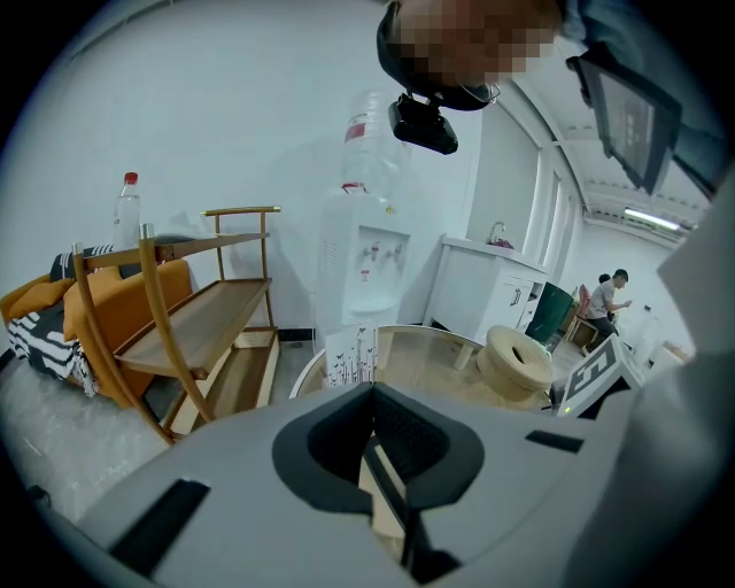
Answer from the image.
distance camera the surface at 463,332
104.5 cm
what's the real distance the surface at 513,314 to the surface at 433,311
61.4 cm
Depth to the surface at 513,314, please.
105.7 cm
